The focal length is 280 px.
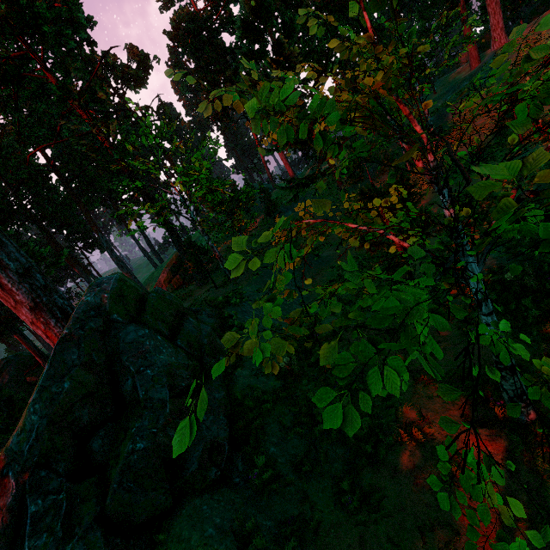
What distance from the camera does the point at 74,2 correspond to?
1477 cm

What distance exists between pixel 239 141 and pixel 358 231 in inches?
2761

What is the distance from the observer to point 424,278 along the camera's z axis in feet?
7.16

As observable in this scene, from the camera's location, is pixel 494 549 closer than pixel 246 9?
Yes

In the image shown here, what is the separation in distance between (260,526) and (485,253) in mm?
6229

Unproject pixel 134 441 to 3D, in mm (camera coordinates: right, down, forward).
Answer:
(-2942, 3482, 5758)

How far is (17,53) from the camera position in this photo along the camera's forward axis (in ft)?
52.4

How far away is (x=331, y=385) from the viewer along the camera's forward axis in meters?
7.26

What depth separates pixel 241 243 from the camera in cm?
130

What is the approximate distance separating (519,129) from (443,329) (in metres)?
2.35

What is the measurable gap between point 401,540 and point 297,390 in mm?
3529

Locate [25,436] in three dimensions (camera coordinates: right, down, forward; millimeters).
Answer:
(-5458, 3541, 6012)

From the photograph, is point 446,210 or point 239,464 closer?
point 446,210

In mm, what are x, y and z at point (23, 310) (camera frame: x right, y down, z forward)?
(-9126, 1295, 9984)

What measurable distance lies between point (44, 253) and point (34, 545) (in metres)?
14.9

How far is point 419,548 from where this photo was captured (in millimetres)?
4457

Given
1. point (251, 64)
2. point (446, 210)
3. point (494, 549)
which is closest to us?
point (494, 549)

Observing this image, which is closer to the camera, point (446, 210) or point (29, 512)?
point (446, 210)

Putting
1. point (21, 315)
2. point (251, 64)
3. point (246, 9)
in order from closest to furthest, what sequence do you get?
point (251, 64) < point (21, 315) < point (246, 9)

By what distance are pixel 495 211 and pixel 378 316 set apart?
107 cm

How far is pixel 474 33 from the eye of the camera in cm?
1889

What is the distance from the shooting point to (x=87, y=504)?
205 inches

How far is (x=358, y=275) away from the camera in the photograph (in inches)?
84.7
